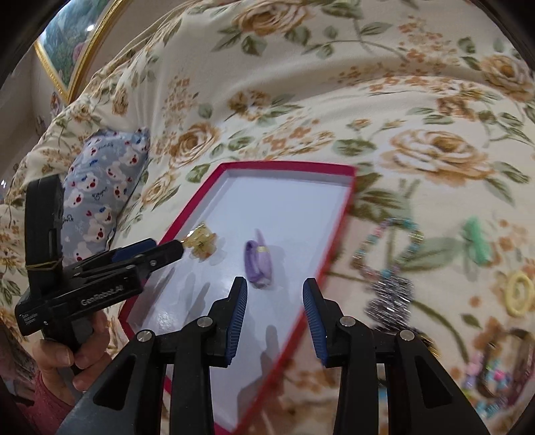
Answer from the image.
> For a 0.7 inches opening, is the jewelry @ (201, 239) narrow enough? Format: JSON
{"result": false}
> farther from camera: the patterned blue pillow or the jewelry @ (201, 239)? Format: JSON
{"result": "patterned blue pillow"}
